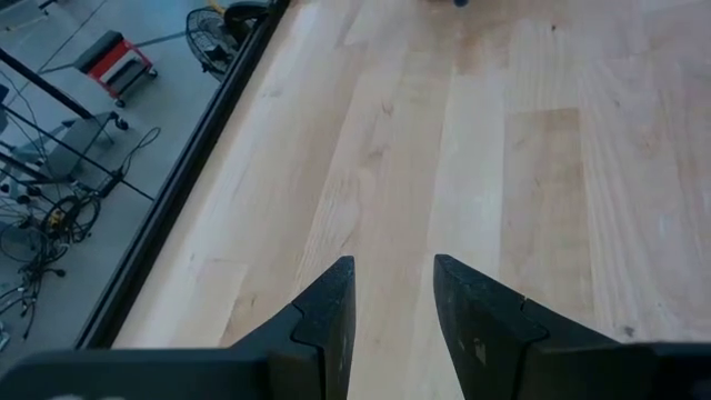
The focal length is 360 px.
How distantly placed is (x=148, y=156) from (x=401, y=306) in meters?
2.41

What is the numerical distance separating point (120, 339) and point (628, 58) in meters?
0.46

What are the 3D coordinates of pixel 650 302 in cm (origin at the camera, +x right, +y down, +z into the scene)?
(14.6, 5.0, 17.8)

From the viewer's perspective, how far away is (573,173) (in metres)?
0.23

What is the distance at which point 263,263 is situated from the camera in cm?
28.6

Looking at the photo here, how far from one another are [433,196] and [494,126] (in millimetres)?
73

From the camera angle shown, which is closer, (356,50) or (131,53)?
(356,50)

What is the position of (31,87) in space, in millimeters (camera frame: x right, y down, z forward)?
(-2621, -933, 2859)

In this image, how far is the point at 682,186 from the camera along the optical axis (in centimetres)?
20.0

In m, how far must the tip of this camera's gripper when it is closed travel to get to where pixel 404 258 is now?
0.14

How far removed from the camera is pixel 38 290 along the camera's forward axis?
75.25 inches

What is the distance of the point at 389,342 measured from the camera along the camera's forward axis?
0.22 meters

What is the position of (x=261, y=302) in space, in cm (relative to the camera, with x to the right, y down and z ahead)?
(-7.2, 7.4, 26.7)

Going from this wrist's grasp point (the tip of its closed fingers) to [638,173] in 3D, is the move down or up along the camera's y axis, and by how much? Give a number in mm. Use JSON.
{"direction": "up", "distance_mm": 37}

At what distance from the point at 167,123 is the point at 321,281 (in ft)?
8.60

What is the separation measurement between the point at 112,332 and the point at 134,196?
203.4 cm

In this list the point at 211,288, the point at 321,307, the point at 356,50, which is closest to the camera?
the point at 321,307

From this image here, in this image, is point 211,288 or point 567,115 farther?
point 211,288

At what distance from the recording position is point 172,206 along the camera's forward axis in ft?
1.18

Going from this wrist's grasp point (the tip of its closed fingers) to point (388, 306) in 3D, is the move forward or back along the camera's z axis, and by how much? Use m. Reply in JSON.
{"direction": "forward", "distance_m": 0.119}

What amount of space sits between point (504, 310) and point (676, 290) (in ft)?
0.56

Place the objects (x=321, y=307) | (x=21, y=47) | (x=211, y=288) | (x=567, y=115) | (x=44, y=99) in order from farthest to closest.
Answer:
(x=21, y=47) > (x=44, y=99) > (x=211, y=288) > (x=567, y=115) > (x=321, y=307)

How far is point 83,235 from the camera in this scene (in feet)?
6.64

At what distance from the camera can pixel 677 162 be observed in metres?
0.21

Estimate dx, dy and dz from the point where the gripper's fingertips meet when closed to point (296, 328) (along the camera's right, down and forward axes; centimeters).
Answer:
(-2.1, 0.3, -4.6)

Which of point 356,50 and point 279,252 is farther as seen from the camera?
point 356,50

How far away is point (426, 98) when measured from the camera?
31.2 cm
